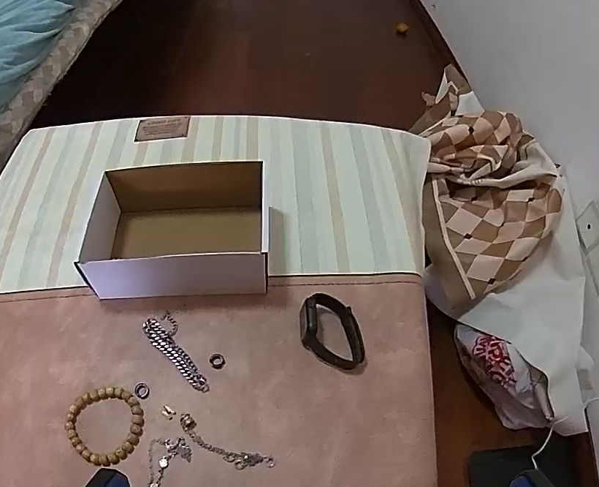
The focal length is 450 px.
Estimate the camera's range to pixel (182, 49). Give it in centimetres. 158.8 centimetres
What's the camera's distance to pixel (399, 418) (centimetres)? 37.7 centimetres
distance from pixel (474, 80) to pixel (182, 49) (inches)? 41.3 inches
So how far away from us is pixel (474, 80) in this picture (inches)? 53.5 inches
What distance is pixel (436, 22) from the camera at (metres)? 1.669 metres
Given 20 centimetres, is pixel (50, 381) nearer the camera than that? No
